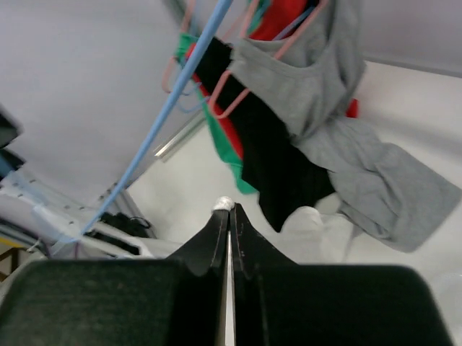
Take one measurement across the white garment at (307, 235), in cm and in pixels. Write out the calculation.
Real size: about 12.5 cm
Edge pixels: (281, 229), (348, 245)
Apparent size = sqrt((348 - 281)^2 + (245 - 229)^2) = 69 px
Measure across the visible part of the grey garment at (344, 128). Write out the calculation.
Real size: about 36.9 cm
Edge pixels: (298, 39), (409, 251)
Apparent size = sqrt((409 - 298)^2 + (251 - 39)^2) = 239 px
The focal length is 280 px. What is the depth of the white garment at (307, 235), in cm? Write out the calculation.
Distance from the camera = focal length * real size / apparent size = 280 * 12.5 / 69 = 50.7 cm
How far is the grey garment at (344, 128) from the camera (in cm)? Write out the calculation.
Distance from the camera = focal length * real size / apparent size = 280 * 36.9 / 239 = 43.2 cm
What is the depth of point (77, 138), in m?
0.773
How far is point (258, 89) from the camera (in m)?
0.394
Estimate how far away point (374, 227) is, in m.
0.461
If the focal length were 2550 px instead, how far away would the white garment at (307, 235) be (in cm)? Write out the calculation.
Distance from the camera = focal length * real size / apparent size = 2550 * 12.5 / 69 = 462.0 cm
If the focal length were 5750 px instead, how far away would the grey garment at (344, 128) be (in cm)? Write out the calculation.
Distance from the camera = focal length * real size / apparent size = 5750 * 36.9 / 239 = 887.8 cm
